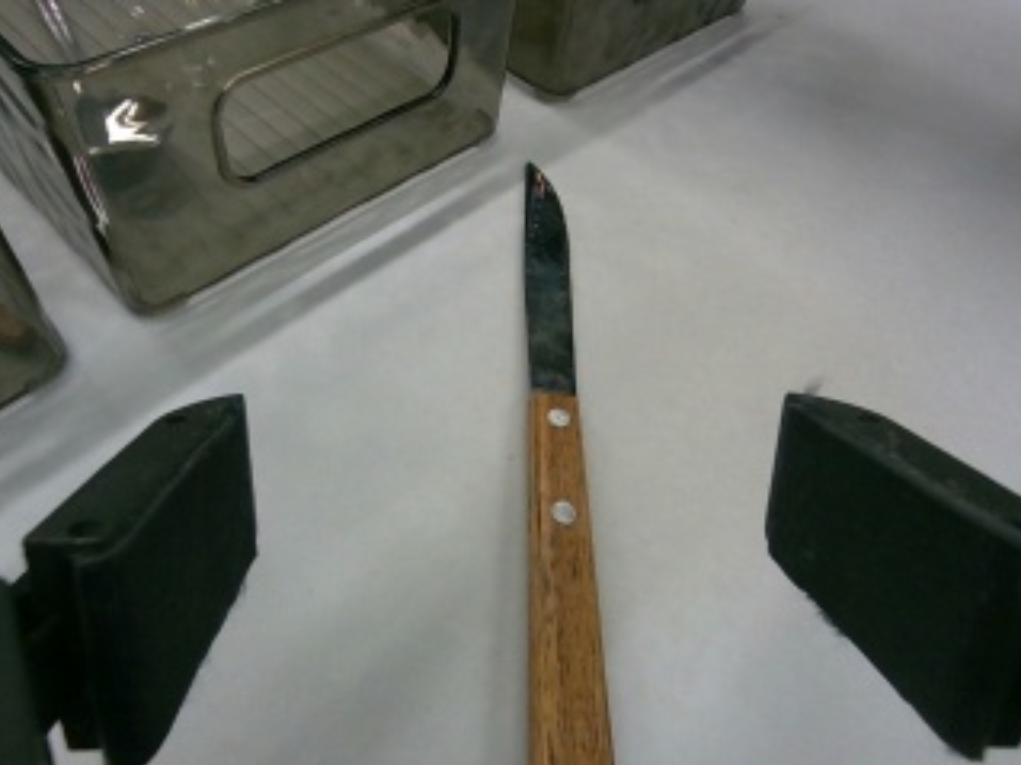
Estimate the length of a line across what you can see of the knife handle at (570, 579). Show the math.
Actual size ≈ 1.4 cm
Endpoints: (529, 579), (593, 579)
Size in the image = 593 - 529 = 64 px
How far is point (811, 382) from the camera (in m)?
0.207
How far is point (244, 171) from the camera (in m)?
0.186
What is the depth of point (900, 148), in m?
0.284
